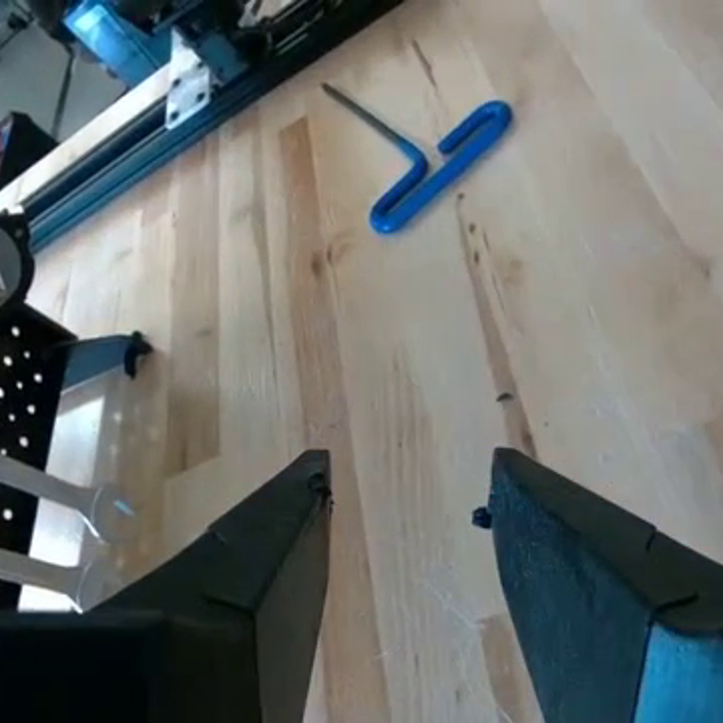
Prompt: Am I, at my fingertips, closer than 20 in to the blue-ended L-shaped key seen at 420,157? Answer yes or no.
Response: yes

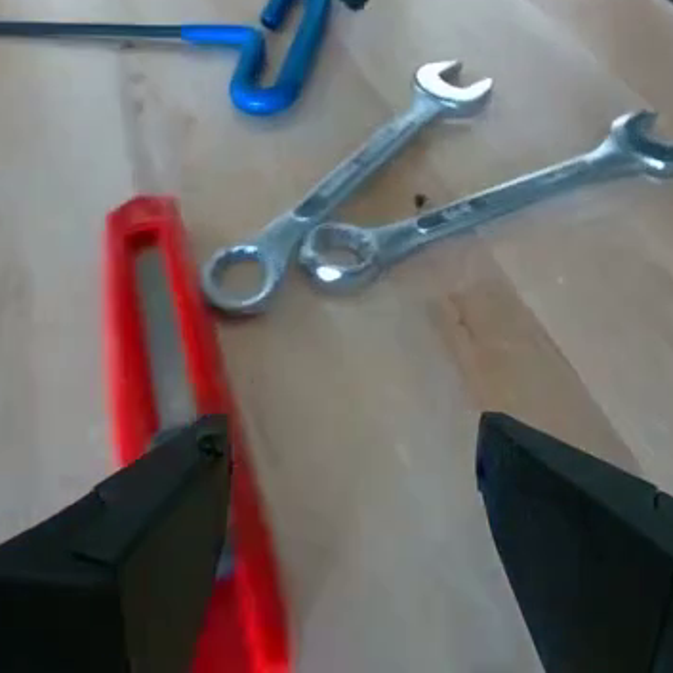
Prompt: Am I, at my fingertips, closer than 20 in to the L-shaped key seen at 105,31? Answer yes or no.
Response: yes

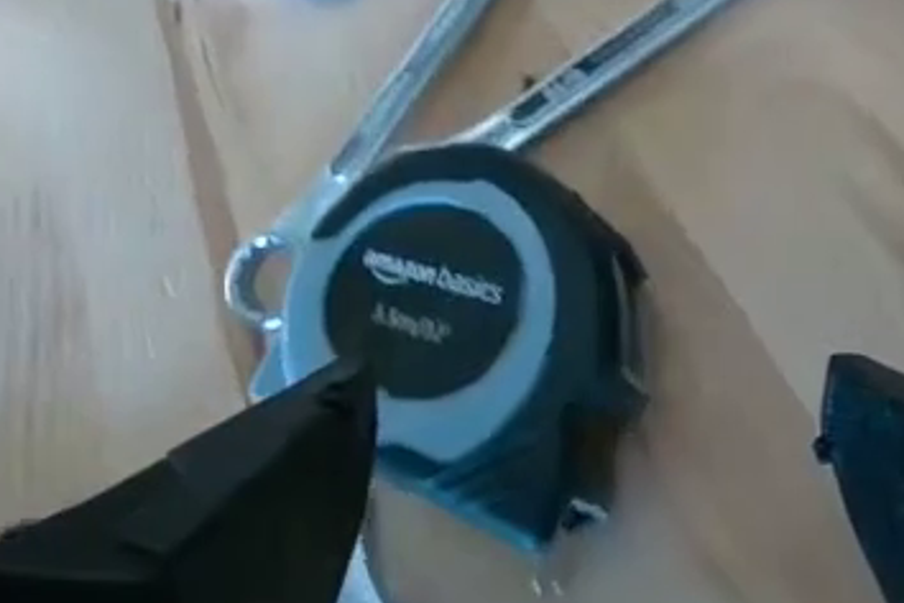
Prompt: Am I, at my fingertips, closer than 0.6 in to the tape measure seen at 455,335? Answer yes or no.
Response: no

